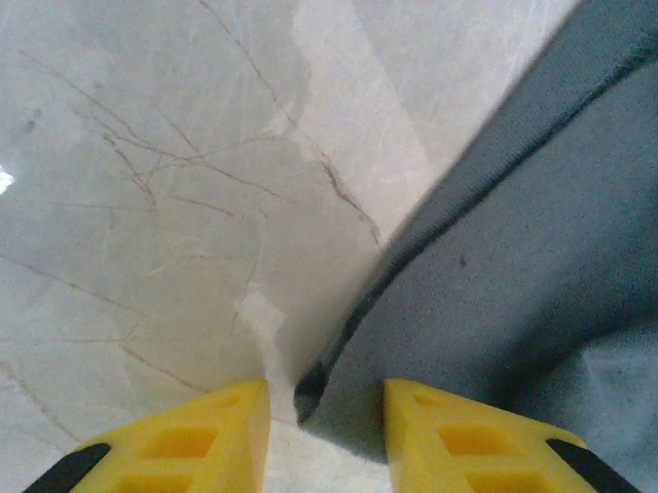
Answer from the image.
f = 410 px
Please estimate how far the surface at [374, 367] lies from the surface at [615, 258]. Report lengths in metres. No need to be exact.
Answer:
Around 0.07 m.
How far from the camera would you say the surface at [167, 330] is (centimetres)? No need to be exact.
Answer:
Around 8 cm.
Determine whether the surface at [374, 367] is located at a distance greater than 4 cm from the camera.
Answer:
Yes
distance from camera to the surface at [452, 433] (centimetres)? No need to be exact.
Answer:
Around 7 cm.
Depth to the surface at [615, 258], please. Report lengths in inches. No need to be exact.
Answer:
Around 4 in.
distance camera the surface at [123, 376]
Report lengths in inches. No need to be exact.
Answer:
Its depth is about 3 in.
